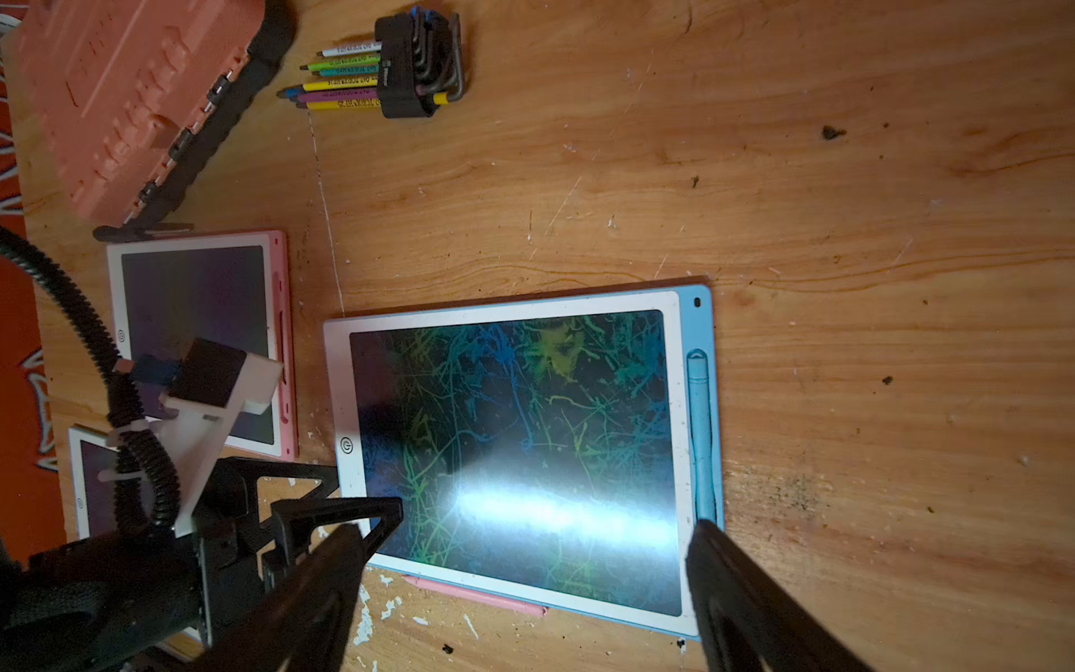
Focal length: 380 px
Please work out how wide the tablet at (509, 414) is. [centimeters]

The tablet at (509, 414) is approximately 18.9 centimeters in width.

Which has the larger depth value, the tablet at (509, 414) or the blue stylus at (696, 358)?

When the tablet at (509, 414) and the blue stylus at (696, 358) are compared by camera distance, the farther is the tablet.

